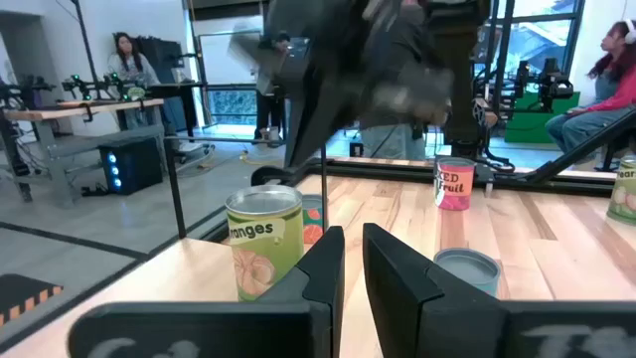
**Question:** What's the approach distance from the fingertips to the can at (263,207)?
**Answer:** around 15.3 cm

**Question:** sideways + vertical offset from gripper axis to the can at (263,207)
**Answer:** 5.9 cm left, 5.7 cm down

